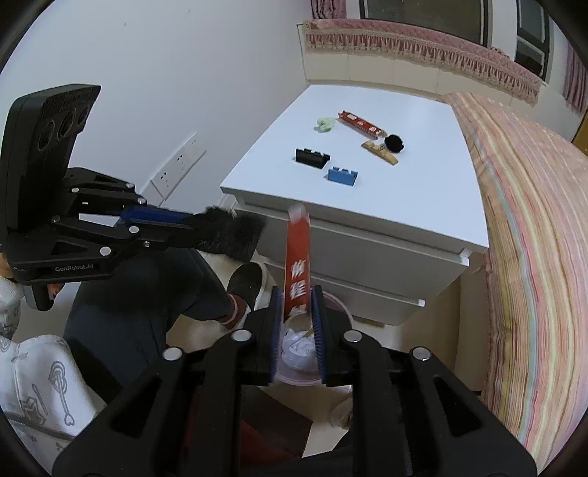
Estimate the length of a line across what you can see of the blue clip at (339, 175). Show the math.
Actual size ≈ 3.4 cm
Opposite edges: (327, 172), (355, 179)
Apparent size = √((355 − 327)² + (179 − 172)²) = 29 px
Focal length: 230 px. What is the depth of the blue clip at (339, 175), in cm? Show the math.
Depth = focal length × actual size ÷ apparent size = 230 × 3.4 ÷ 29 = 27.0 cm
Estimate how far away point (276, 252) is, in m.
0.409
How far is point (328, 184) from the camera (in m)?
0.262
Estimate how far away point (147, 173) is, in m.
0.530
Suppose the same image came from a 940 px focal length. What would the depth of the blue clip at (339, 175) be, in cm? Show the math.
Depth = focal length × actual size ÷ apparent size = 940 × 3.4 ÷ 29 = 110.2 cm
